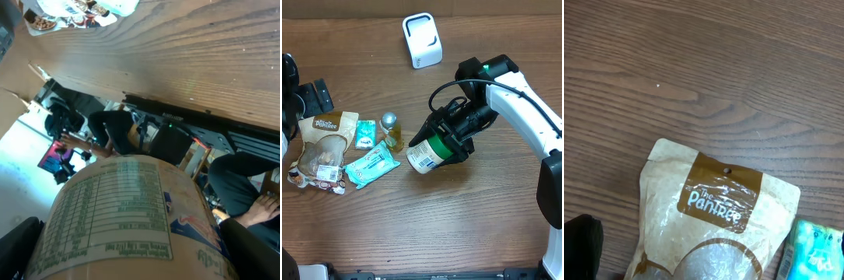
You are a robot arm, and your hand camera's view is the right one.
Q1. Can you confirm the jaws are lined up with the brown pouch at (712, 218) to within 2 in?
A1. Nope

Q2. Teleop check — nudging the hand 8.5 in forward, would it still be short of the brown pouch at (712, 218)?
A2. Nope

